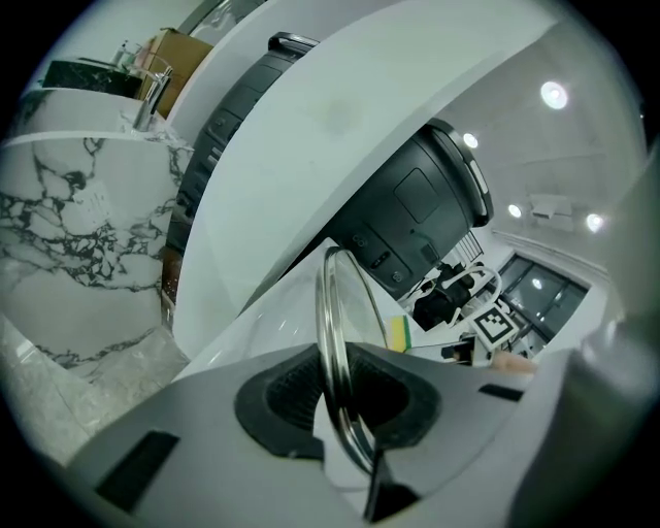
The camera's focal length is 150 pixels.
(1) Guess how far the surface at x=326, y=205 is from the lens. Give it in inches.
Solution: 9.7 inches
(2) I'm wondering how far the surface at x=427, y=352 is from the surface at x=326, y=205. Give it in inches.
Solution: 11.3 inches
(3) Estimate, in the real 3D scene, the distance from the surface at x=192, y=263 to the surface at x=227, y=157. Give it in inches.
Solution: 10.5 inches
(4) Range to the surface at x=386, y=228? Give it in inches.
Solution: 20.0 inches
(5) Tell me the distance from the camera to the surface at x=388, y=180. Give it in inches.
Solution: 17.8 inches
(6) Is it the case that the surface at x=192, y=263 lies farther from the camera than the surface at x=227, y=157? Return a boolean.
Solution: True
